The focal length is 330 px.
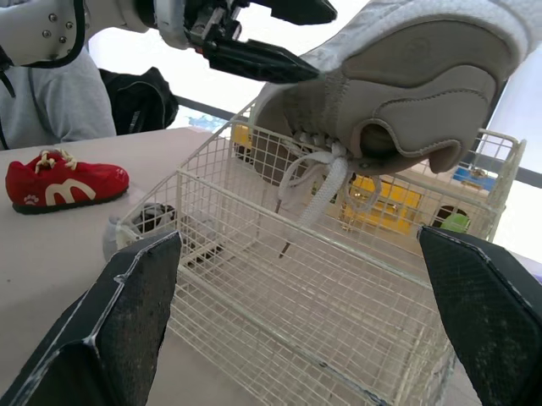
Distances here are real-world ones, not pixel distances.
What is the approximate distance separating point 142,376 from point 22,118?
0.916 meters

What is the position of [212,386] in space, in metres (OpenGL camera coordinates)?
(-0.048, -0.148, -0.270)

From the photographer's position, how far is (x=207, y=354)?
0.962ft

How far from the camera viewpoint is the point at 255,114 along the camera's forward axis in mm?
276

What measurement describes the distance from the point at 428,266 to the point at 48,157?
51.2 centimetres

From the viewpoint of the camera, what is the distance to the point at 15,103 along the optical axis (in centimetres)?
75.8

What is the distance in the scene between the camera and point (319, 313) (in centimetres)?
36.1

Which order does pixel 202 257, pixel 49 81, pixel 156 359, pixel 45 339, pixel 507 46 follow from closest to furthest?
1. pixel 45 339
2. pixel 156 359
3. pixel 507 46
4. pixel 202 257
5. pixel 49 81

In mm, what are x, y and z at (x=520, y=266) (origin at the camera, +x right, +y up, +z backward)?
(53, -13, -70)

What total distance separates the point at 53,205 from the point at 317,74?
1.368 feet

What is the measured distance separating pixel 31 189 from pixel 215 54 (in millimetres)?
360

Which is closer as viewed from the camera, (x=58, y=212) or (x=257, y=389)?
(x=257, y=389)

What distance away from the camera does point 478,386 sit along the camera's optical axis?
0.235 feet

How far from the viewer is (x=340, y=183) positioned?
0.217m

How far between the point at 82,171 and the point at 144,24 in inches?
11.40

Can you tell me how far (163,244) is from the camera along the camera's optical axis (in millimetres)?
89

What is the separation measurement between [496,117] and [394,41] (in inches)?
27.59

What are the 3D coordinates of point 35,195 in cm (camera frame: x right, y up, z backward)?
(-31.3, 1.2, -44.0)

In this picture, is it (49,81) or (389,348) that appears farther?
(49,81)

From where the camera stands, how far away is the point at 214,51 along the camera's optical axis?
0.221 metres

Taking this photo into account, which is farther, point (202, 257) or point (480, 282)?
point (202, 257)

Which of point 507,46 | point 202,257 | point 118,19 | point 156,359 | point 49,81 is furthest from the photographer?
point 49,81

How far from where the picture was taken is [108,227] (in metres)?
0.350
